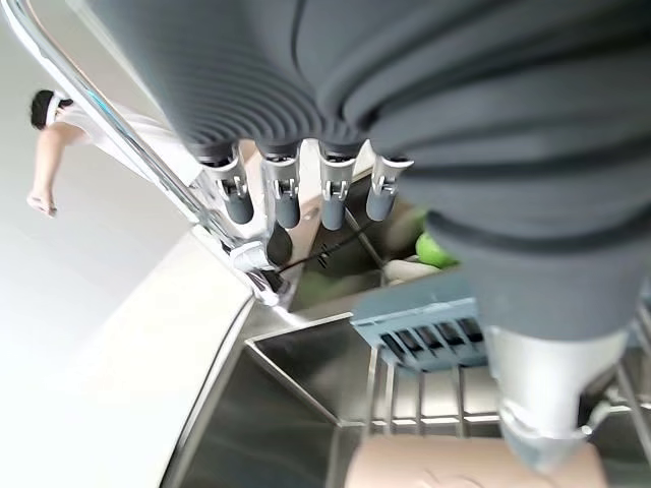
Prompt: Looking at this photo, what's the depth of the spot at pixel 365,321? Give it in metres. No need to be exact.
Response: ~0.32 metres.

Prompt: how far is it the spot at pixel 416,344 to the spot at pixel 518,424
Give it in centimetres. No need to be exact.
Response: ~22 centimetres.

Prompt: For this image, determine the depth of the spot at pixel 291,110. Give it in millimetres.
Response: ~77 millimetres.

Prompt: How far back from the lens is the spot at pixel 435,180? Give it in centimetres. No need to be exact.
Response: ~6 centimetres.

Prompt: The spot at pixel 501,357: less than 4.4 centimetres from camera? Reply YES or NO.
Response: NO.

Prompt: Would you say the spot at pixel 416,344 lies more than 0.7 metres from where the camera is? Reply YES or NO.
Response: NO.

